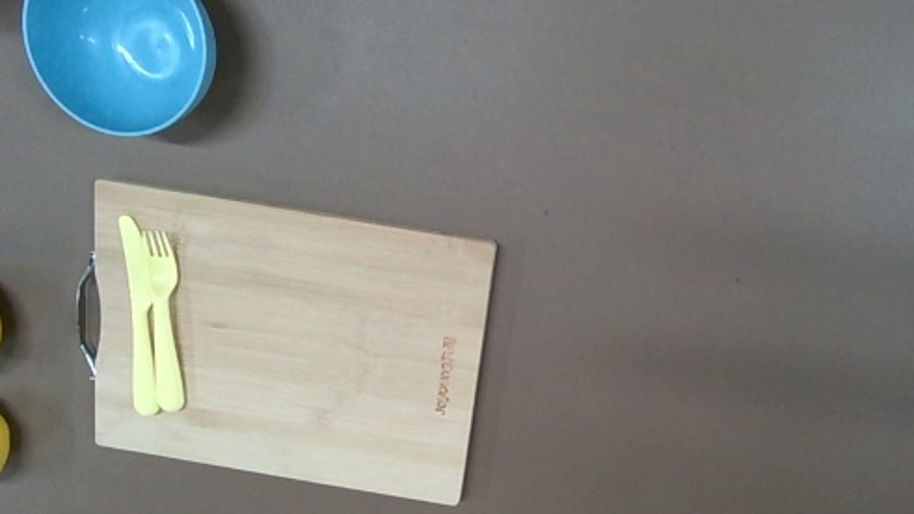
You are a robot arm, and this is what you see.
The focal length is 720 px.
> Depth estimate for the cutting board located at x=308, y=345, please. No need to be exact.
approx. 61 cm
